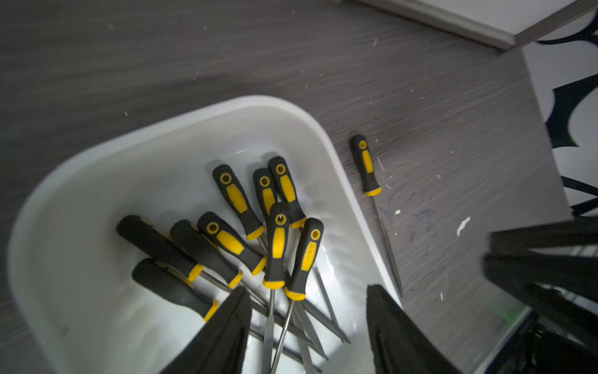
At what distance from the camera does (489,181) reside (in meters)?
0.308

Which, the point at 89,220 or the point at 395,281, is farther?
the point at 395,281

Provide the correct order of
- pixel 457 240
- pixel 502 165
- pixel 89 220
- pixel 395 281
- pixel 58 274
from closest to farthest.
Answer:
pixel 58 274, pixel 89 220, pixel 395 281, pixel 457 240, pixel 502 165

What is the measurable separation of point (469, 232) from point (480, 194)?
2.27 inches

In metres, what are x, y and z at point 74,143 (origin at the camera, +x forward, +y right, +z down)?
(0.142, -0.157, -0.023)

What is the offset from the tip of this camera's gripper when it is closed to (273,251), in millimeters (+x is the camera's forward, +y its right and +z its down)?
(59, -23, -1)

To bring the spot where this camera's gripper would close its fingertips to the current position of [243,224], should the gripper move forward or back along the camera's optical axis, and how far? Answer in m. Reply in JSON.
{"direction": "forward", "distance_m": 0.060}

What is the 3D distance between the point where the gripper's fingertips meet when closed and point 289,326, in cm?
10.0

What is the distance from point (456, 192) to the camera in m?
0.279

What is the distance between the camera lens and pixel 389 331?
7.0 cm

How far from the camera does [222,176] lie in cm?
15.1

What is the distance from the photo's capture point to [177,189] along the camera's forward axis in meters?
0.154

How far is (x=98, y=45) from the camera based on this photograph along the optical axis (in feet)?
0.495

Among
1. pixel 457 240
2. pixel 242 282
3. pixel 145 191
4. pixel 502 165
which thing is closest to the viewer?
pixel 145 191

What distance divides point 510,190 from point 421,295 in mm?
231

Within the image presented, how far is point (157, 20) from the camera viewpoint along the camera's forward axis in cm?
16.6

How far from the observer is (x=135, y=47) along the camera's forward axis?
15.9cm

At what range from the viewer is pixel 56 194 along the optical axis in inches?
3.53

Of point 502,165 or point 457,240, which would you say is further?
point 502,165

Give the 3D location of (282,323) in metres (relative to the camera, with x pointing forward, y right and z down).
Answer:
(0.172, -0.018, 0.110)

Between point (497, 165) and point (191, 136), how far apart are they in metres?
0.411

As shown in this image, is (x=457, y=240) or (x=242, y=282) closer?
(x=242, y=282)

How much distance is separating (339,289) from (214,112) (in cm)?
17.5

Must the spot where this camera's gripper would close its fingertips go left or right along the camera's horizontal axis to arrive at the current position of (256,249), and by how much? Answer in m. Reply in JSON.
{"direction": "left", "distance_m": 0.039}

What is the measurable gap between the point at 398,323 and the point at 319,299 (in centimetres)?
13.7

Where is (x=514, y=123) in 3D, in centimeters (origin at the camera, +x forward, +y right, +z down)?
(34.4, 34.6, -8.7)

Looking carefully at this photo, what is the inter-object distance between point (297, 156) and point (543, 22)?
413 millimetres
